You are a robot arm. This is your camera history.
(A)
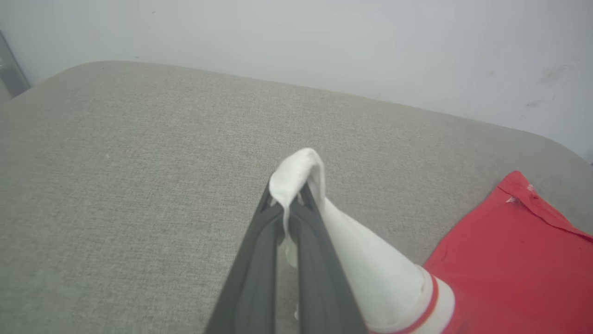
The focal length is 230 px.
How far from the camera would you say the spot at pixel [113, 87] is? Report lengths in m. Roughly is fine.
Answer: 0.32
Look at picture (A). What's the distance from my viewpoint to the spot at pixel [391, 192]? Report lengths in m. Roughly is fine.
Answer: 0.25
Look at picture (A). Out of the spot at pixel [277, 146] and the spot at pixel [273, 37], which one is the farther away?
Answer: spot at pixel [273, 37]
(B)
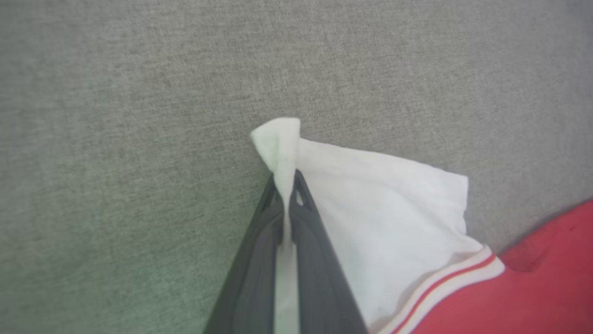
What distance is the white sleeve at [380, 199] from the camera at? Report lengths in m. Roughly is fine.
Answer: 0.12
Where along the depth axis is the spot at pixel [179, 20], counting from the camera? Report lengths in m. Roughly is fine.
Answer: 0.10
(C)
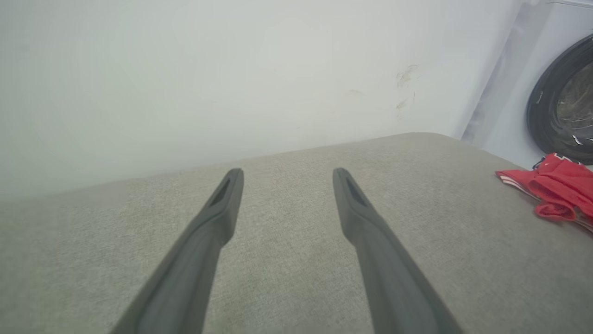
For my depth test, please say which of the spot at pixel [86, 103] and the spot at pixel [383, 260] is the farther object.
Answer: spot at pixel [86, 103]
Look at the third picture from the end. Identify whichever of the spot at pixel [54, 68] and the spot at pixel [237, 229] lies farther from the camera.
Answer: spot at pixel [54, 68]
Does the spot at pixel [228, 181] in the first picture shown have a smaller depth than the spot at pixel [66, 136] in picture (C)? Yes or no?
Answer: yes
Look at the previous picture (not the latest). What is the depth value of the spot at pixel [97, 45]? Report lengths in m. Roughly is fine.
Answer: 0.09
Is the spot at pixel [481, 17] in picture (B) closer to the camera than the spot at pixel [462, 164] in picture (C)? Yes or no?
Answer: yes
